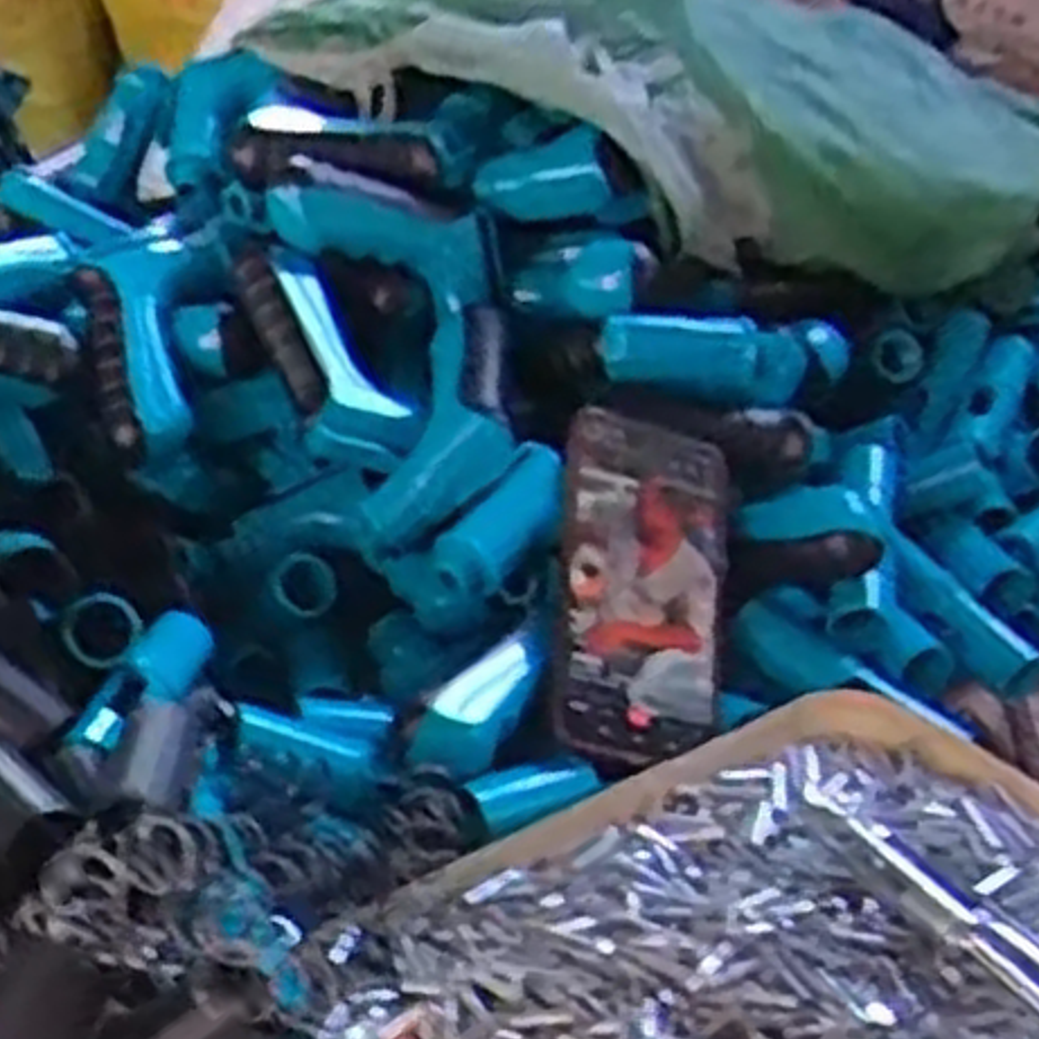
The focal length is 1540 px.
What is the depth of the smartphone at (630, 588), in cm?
69.8
